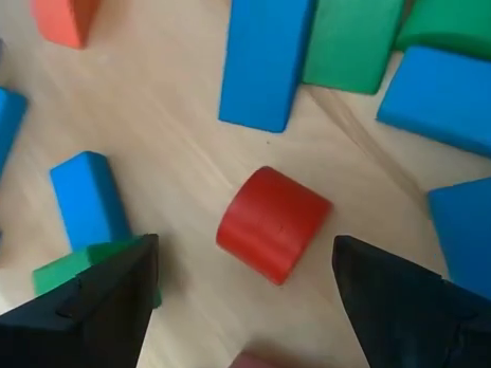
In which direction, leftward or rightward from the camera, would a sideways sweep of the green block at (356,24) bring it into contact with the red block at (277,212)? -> leftward
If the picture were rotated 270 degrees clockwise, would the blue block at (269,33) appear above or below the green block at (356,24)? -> below
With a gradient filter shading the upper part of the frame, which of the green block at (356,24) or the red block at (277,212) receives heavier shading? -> the green block
